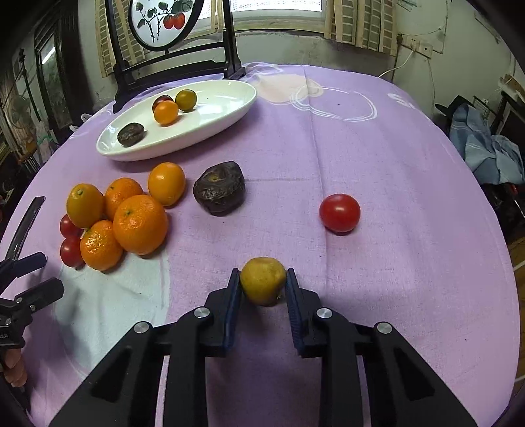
Which object has less sideways clearance from the picture's left border, the lone red tomato at (340, 213) or the dark fruit at (219, 188)? Return JSON. Answer: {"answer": "the dark fruit"}
Looking from the camera, should the label 'the lone red tomato at (340, 213) is on the right of the dark fruit at (219, 188)' be rejected? Return JSON. Answer: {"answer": "no"}
